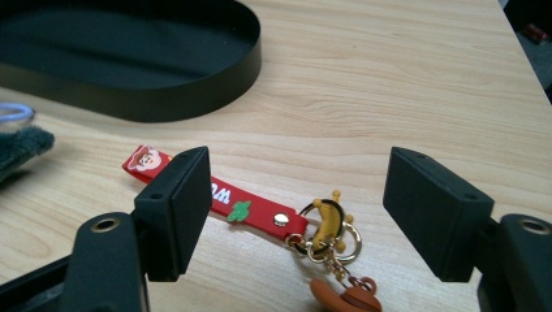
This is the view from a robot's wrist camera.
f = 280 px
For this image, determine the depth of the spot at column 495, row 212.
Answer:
6.1 inches
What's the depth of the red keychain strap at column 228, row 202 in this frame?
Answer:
6.0 inches
